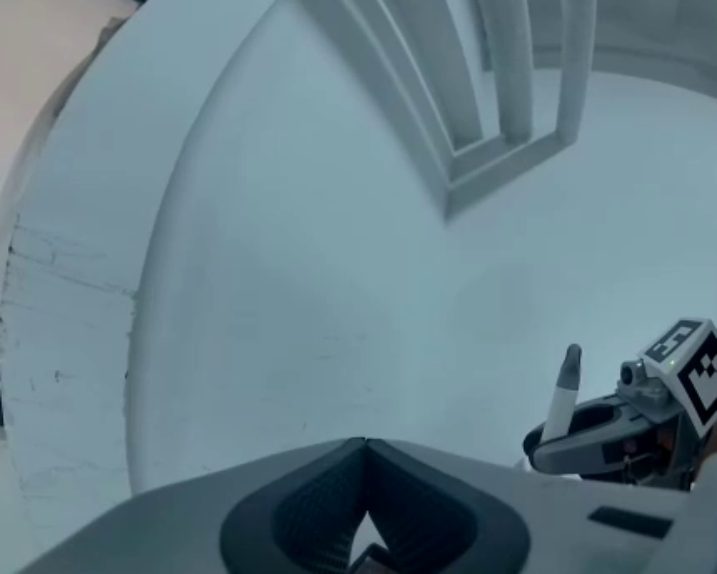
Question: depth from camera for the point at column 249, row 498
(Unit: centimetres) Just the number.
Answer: 5.0

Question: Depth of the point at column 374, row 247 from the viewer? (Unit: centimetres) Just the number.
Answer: 56.7

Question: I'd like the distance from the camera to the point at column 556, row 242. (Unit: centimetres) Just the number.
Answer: 78.8

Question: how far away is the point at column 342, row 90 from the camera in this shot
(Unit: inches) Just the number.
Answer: 16.5

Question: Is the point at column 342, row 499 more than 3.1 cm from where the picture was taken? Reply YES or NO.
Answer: YES

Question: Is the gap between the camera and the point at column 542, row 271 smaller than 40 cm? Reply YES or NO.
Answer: NO

